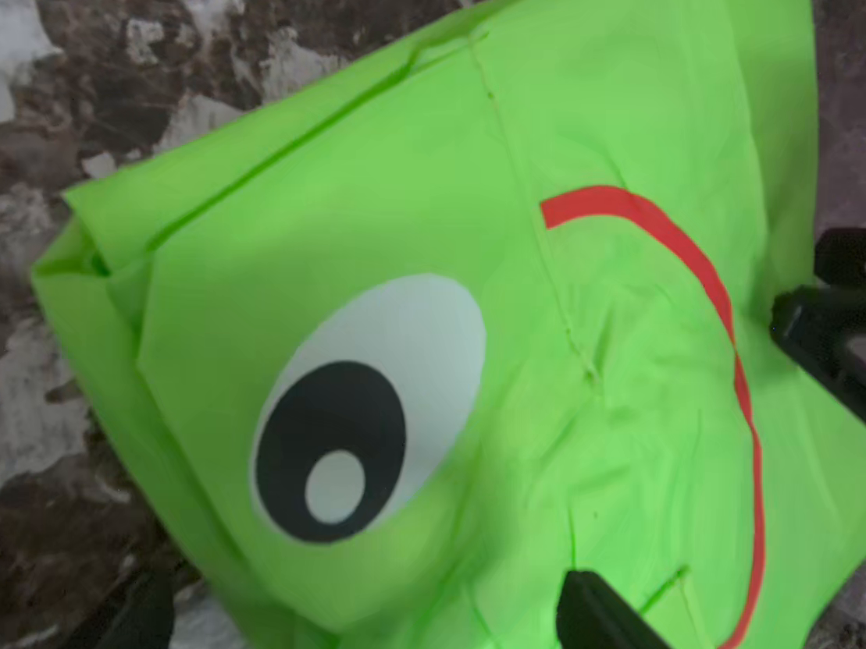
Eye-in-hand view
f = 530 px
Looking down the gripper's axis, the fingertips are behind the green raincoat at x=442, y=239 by 4.1 centimeters.
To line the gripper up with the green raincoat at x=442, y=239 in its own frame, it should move 1.6 centimeters to the right and 4.9 centimeters up.
